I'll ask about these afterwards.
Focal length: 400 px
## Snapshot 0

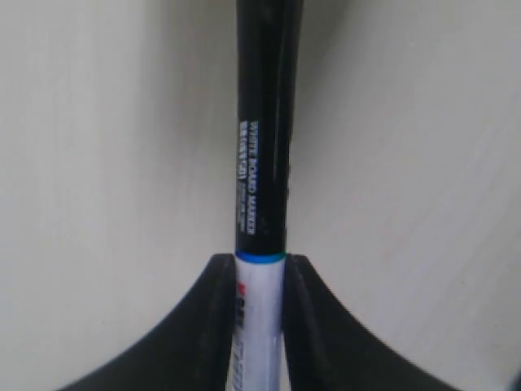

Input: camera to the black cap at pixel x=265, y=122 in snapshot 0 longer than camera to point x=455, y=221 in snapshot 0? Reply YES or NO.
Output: NO
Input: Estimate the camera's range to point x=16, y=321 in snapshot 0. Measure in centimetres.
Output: 19.1 centimetres
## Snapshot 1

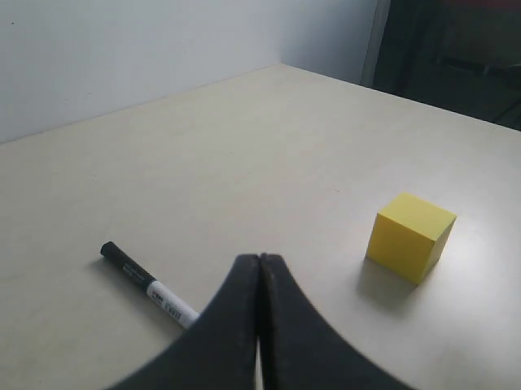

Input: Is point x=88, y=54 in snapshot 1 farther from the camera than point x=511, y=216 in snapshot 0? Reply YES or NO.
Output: YES
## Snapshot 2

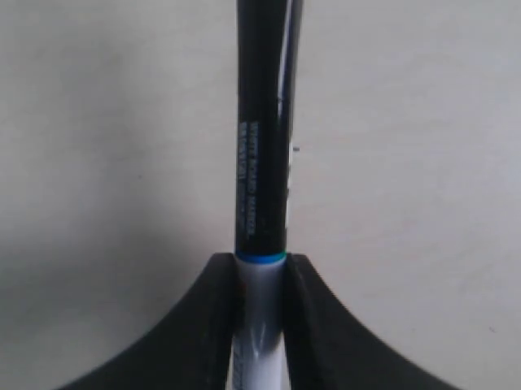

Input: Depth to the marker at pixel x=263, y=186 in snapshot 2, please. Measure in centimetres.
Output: 10.0 centimetres
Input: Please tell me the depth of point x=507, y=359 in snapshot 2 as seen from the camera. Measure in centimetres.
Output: 15.5 centimetres
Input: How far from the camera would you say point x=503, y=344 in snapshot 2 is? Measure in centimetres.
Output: 15.5 centimetres
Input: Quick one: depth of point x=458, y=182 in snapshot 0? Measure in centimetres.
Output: 13.9 centimetres
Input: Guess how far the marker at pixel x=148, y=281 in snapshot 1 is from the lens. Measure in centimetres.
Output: 37.0 centimetres
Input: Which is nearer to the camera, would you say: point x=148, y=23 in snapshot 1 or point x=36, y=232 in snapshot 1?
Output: Point x=36, y=232 in snapshot 1
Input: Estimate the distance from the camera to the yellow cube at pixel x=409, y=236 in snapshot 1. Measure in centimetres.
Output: 38.5 centimetres
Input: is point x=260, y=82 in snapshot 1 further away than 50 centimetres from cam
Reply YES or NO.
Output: YES
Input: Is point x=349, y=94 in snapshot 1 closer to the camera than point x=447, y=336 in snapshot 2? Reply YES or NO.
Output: NO
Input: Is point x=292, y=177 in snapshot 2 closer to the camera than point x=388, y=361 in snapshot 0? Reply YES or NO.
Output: NO
